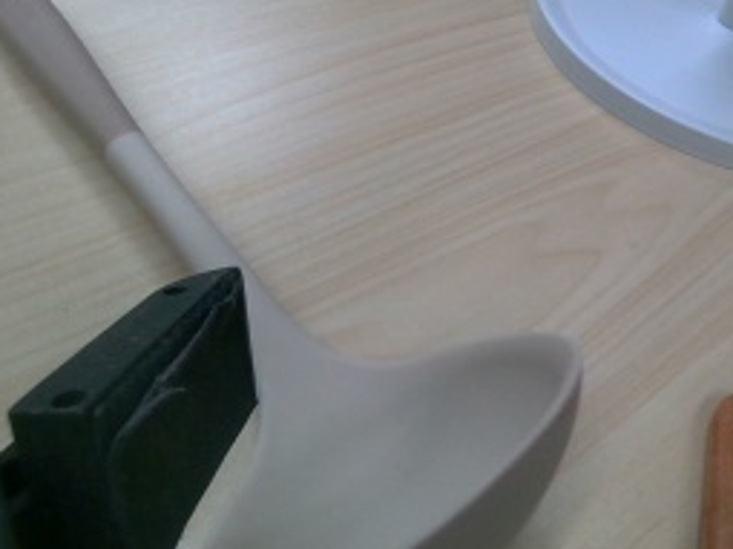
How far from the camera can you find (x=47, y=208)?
0.213m

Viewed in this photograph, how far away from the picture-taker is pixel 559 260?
0.207 m

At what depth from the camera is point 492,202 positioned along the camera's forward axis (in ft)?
0.729

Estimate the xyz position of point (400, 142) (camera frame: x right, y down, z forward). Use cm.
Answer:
(1.4, -5.1, 23.9)

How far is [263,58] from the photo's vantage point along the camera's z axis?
0.871 ft

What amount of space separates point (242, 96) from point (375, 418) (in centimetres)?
14.3

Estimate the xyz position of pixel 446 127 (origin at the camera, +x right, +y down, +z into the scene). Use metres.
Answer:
(0.033, -0.058, 0.245)

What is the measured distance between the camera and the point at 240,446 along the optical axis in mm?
168

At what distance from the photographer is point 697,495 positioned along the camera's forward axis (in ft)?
0.524

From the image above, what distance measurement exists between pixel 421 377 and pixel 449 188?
80 millimetres

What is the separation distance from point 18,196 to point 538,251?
0.170 metres

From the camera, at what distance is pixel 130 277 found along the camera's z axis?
198mm

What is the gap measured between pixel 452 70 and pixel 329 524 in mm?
193

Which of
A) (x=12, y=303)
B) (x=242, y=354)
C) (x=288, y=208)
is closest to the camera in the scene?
(x=242, y=354)

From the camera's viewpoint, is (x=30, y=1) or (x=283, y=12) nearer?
(x=30, y=1)

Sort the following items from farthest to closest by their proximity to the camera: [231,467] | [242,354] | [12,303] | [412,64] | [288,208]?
[412,64]
[288,208]
[12,303]
[231,467]
[242,354]

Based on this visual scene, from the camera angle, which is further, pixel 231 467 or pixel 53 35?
pixel 53 35

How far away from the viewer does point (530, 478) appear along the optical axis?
11.0 cm

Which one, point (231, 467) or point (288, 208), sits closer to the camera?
point (231, 467)

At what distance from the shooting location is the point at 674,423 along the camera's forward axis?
6.78 inches

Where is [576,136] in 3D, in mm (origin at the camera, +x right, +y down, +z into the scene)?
(86, -57, 246)

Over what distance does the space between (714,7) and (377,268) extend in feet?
0.788

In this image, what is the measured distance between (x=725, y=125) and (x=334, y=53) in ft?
0.553
